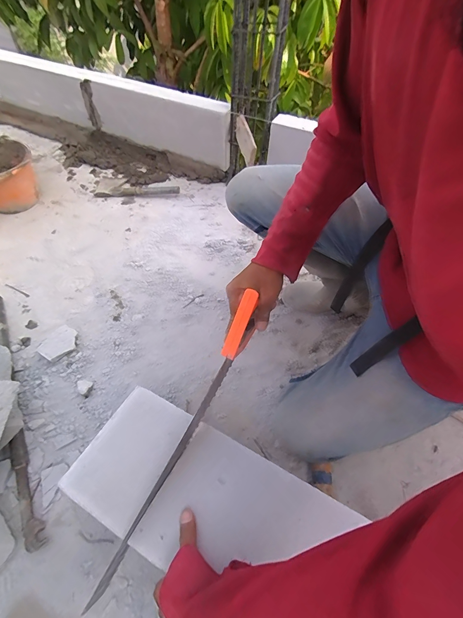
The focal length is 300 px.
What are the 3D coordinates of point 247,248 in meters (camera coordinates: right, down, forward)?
(0.050, -0.189, 0.943)

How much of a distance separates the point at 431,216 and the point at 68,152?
140.1 centimetres

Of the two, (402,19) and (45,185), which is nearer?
(402,19)

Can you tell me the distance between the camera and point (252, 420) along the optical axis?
67.2 centimetres

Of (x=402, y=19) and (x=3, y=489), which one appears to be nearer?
(x=402, y=19)

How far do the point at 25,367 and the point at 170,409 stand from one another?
44.1 cm

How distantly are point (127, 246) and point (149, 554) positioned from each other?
0.797m

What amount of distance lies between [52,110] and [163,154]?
20.95 inches

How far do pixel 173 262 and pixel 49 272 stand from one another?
36.9 cm

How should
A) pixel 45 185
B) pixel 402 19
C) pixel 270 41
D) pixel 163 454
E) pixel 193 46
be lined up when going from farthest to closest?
pixel 193 46
pixel 45 185
pixel 270 41
pixel 163 454
pixel 402 19

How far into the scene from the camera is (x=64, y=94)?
1.161 metres

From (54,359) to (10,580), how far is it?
1.352ft

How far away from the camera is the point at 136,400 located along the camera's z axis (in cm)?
55.8

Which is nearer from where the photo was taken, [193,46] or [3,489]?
[3,489]

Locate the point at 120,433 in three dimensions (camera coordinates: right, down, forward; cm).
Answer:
(-19.5, 21.8, 52.5)

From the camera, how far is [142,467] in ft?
1.619

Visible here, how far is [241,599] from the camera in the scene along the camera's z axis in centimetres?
31.4

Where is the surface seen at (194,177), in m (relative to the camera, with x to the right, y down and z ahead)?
(-0.141, -0.504, 1.147)

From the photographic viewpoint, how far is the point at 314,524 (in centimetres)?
44.7

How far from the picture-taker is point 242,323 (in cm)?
46.6

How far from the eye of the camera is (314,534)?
438mm

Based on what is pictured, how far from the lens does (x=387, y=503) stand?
57.8 cm

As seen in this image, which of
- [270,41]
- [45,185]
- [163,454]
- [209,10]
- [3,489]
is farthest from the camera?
[209,10]
